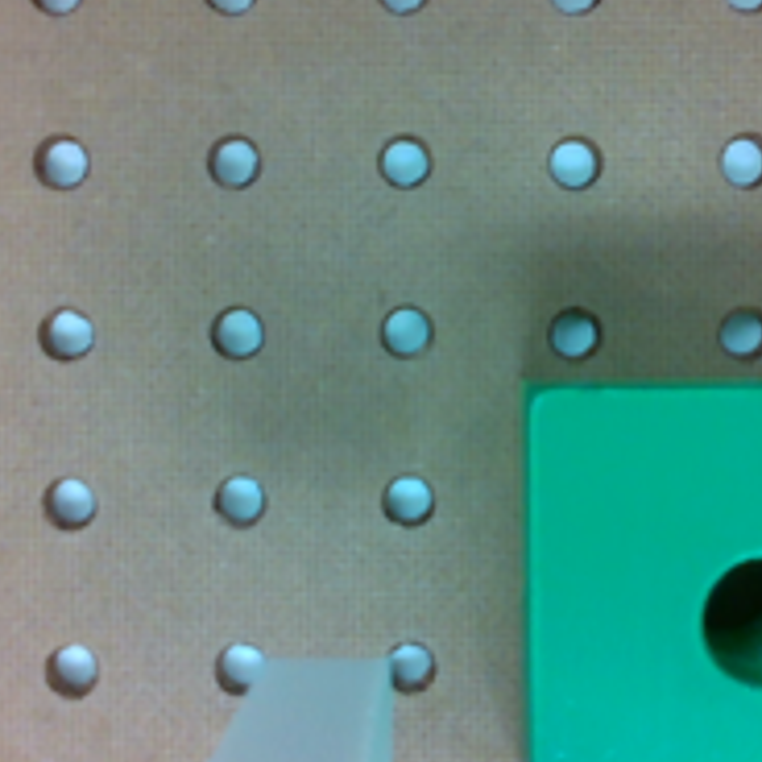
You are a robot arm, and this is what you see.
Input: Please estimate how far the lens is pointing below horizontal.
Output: 85 degrees.
